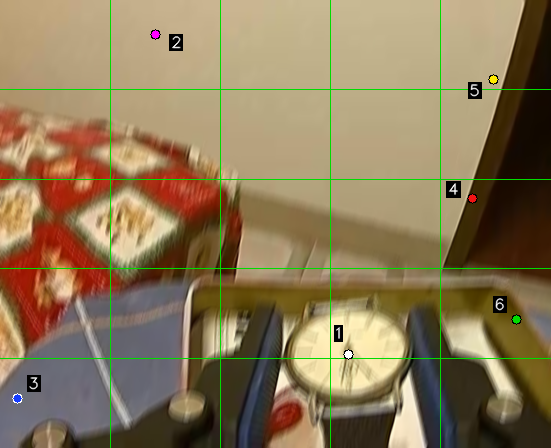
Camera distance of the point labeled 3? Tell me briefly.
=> Around 20.8 centimeters.
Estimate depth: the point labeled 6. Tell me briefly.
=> The camera is 26.0 centimeters from the point labeled 6.
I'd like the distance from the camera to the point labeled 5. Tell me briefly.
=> The camera is 112.5 centimeters from the point labeled 5.
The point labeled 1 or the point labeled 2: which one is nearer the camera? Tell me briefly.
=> The point labeled 1.
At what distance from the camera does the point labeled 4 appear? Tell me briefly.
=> 131.4 centimeters.
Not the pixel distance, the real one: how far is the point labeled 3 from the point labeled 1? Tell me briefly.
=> My estimate is 19.5 centimeters.
